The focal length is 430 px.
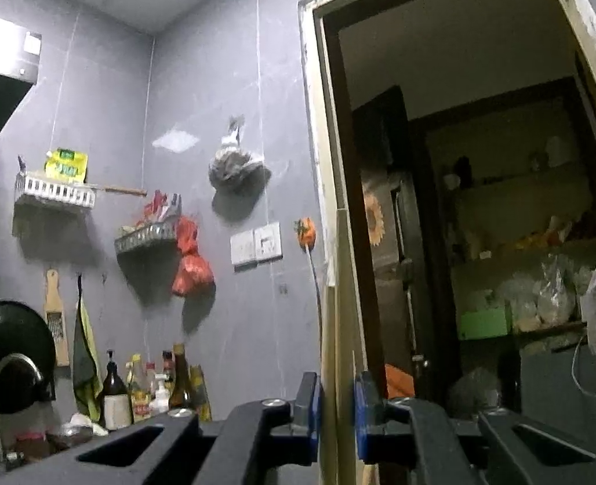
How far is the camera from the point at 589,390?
0.897 metres

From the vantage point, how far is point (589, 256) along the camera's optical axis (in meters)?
1.653

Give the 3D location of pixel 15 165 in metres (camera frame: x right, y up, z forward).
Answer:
(-0.909, 0.263, 1.153)

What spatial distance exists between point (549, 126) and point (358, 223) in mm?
1437

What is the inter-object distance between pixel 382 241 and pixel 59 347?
133.3cm

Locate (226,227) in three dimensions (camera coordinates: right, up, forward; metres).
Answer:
(-0.212, 0.045, 1.262)

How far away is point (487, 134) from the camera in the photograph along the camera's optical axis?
2.088m

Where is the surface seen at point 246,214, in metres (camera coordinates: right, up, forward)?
(-0.149, 0.081, 1.226)

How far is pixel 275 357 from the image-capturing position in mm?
1099

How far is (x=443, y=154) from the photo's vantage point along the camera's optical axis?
2.233m

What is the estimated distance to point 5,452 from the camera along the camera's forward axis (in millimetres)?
866

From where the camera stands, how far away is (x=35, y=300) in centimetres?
113.0

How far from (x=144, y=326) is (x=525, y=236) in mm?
1731

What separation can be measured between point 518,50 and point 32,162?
2.080 metres

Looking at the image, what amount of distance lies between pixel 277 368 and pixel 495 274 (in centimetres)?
135.3

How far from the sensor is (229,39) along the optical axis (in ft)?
4.599

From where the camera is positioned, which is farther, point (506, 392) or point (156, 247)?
point (506, 392)

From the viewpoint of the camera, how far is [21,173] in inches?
43.82

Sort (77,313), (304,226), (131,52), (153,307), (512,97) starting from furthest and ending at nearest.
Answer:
1. (512,97)
2. (131,52)
3. (153,307)
4. (77,313)
5. (304,226)

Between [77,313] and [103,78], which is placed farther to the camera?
[103,78]

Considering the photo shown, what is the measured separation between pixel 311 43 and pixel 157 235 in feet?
2.462

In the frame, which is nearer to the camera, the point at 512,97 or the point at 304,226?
the point at 304,226

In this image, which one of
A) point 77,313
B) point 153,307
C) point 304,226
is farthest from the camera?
point 153,307
